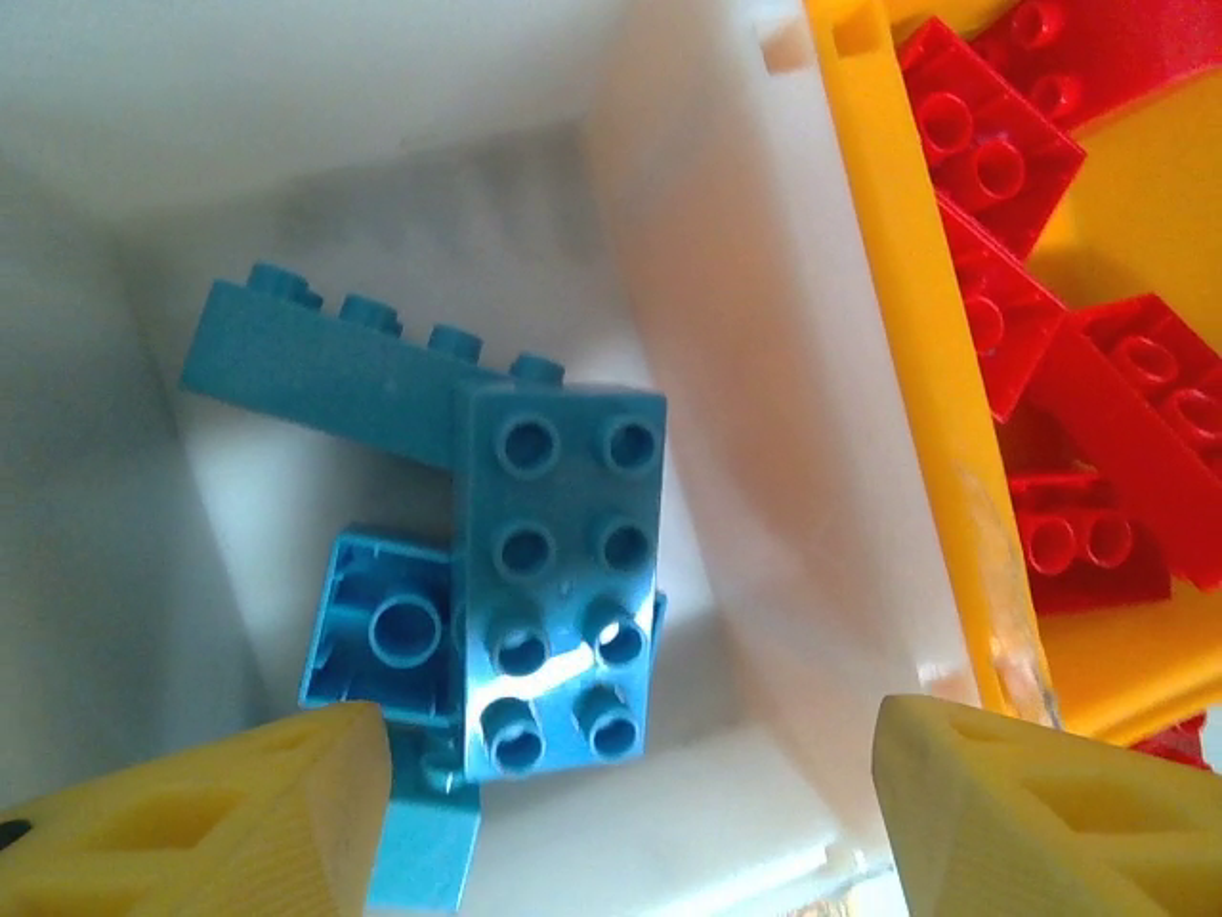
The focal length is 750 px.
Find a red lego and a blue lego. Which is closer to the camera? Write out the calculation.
Red lego: at (1083, 58), depth ≈ 15.8 cm
Blue lego: at (270, 354), depth ≈ 12.1 cm
Compare the depths: 12.1 < 15.8
Closer: blue lego
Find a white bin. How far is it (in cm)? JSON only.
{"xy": [516, 170], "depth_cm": 16.0}
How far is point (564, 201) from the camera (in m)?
0.163
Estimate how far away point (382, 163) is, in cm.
15.4
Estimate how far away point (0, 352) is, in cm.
10.0
